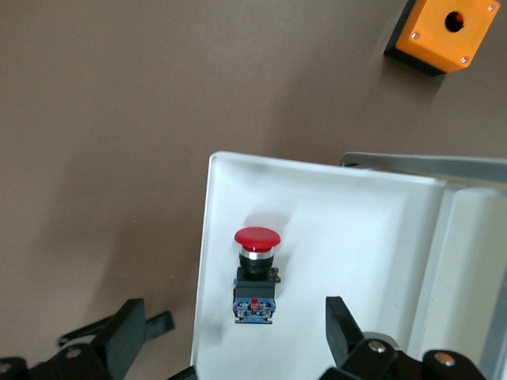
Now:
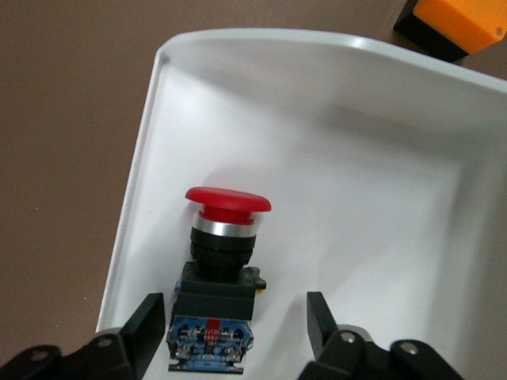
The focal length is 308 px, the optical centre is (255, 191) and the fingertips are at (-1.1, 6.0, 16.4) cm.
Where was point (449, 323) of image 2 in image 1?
[399, 291]
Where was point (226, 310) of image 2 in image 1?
[260, 294]
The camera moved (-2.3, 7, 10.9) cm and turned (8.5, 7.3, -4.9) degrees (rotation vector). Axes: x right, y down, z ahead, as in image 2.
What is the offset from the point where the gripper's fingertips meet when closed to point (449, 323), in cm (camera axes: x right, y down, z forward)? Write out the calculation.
Same point in image 1: (399, 291)
Lens distortion: small
With the camera's turn undone = (399, 291) rotated by (-8.5, -7.3, 4.9) degrees = (350, 349)
Parallax in x = 350 − 449 = -99 px
Pixels from centre = 350 − 255 = 95 px
Depth = (focal length × move right − pixels from centre × move ahead) ÷ parallax = (308 × (-2.3) − 95 × 10.9) ÷ (-99) = (-708.4 − 1035.5) ÷ (-99) = -1743.9 ÷ (-99) = 17.6 cm
Right of the camera ≈ 11.2 cm
Down from the camera ≈ 7.7 cm
From the fingertips = (right, down, depth) − fingertips = (11.2, 7.7, 17.6) − (-1.1, 6.0, 16.4) = (12.3, 1.7, 1.2) cm
Between the fingers? no
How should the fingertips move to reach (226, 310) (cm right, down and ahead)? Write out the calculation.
Same point in image 1: (260, 294)
Lens distortion: small
With the camera's turn undone = (260, 294) rotated by (-8.5, -7.3, 4.9) degrees = (208, 347)
Parallax in y = 347 − 310 = 37 px
Pixels from centre = 347 − 191 = 156 px
Depth = (focal length × move down − pixels from centre × move ahead) ÷ parallax = (308 × 7 − 156 × 10.9) ÷ 37 = (2156 − 1700.4) ÷ 37 = 455.6 ÷ 37 = 12.3 cm
Right of the camera = (x − centre x) × depth ÷ focal length = (226 − 255) × 12.3 ÷ 308 = -1.2 cm
Down from the camera = (y − centre y) × depth ÷ focal length = (310 − 191) × 12.3 ÷ 308 = 4.8 cm
From the fingertips = (right, down, depth) − fingertips = (-1.2, 4.8, 12.3) − (-1.1, 6.0, 16.4) = (-0.1, -1.2, -4.1) cm
Between the fingers? maybe
